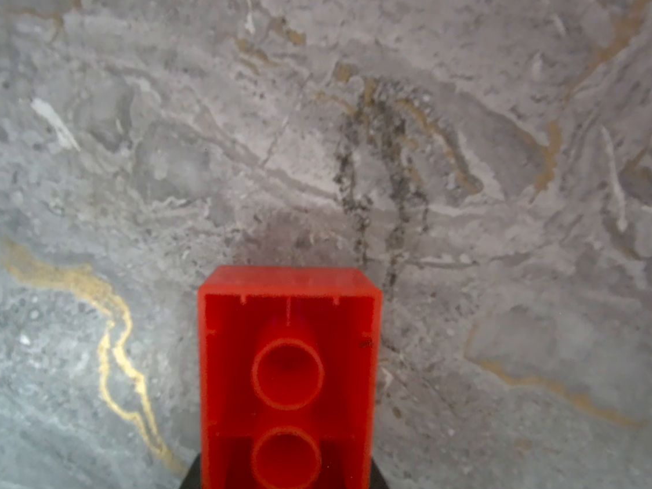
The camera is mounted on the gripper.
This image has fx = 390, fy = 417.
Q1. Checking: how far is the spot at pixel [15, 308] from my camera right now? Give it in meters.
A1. Approximately 0.083 m.

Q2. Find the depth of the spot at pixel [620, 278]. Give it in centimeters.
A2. Approximately 9.9 cm.

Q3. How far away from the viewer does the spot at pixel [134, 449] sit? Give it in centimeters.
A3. Approximately 9.1 cm.

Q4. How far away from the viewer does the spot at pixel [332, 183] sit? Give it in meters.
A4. Approximately 0.089 m.

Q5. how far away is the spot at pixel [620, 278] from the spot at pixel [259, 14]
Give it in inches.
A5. Approximately 3.9 in.

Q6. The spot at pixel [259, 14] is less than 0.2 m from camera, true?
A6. Yes.

